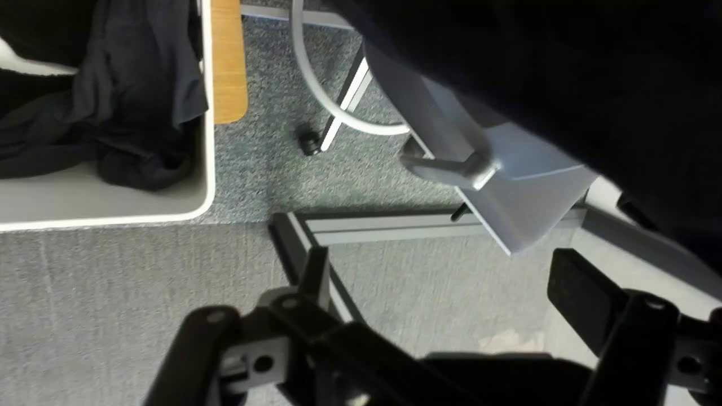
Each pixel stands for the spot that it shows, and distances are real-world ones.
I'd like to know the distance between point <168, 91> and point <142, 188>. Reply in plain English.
It comes to 0.094 metres.
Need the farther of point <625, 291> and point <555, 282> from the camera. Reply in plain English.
Point <555, 282>, I'd say.
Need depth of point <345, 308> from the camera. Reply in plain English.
0.873 metres from the camera.
